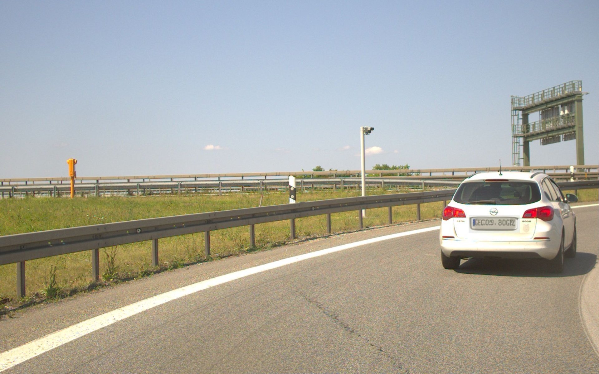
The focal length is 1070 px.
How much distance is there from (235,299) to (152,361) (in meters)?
3.82

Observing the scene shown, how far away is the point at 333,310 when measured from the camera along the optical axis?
37.5 ft

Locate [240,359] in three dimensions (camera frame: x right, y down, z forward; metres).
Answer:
(-0.46, 1.39, 8.50)

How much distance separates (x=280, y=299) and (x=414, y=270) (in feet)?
13.3

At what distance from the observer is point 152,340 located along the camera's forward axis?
30.5 ft

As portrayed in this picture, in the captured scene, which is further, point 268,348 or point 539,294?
point 539,294

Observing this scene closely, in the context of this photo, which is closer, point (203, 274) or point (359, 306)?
point (359, 306)

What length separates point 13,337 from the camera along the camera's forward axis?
9316mm

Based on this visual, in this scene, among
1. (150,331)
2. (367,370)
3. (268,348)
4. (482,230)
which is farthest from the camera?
(482,230)

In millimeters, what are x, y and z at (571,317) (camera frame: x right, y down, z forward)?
(2868, 1399, 11206)

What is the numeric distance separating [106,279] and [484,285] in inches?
194

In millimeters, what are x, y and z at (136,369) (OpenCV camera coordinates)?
(-1204, 1383, 7972)

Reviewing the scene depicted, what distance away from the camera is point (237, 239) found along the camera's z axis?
71.3 feet

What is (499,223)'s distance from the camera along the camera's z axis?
14760 millimetres

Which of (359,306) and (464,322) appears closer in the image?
(464,322)

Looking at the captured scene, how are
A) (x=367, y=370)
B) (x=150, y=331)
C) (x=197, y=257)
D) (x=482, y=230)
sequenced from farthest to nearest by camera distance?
(x=197, y=257), (x=482, y=230), (x=150, y=331), (x=367, y=370)

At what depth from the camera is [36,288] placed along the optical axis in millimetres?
12945

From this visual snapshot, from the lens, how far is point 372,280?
47.3 ft

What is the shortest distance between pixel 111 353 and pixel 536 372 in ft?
11.0

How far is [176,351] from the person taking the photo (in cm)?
879

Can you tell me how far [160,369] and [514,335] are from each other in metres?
3.58

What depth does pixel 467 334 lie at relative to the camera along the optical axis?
997 centimetres

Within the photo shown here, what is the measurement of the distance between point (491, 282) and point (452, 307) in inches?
104
